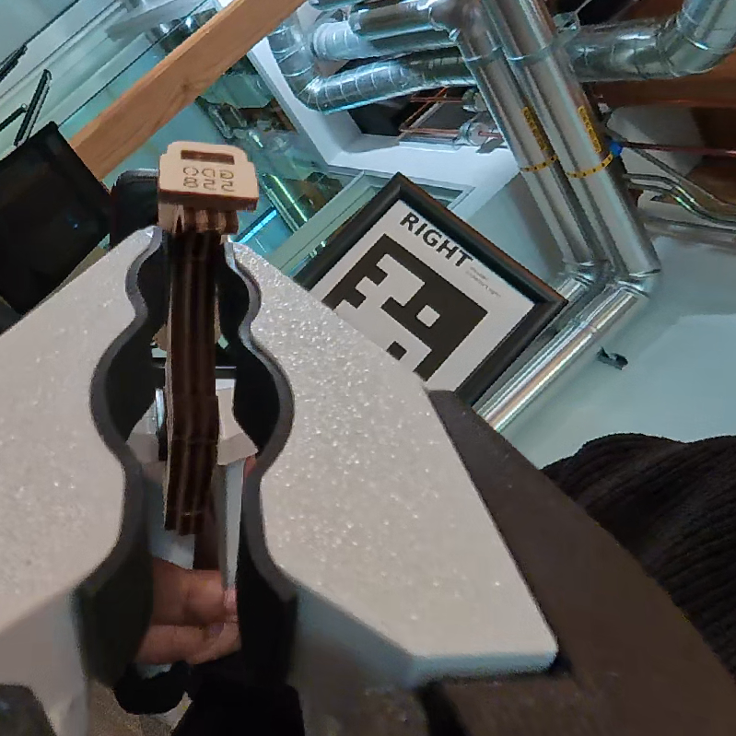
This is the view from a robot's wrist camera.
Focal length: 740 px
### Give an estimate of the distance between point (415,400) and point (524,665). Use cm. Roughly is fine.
approx 3 centimetres

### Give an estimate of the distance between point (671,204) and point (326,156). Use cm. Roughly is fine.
approx 195 centimetres

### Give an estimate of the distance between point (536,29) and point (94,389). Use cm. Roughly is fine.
approx 287 centimetres

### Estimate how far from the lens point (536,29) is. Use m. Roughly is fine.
Depth: 2.64 metres.

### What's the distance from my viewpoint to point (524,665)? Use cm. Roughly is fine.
Around 7 centimetres.

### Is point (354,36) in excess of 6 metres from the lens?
Nope

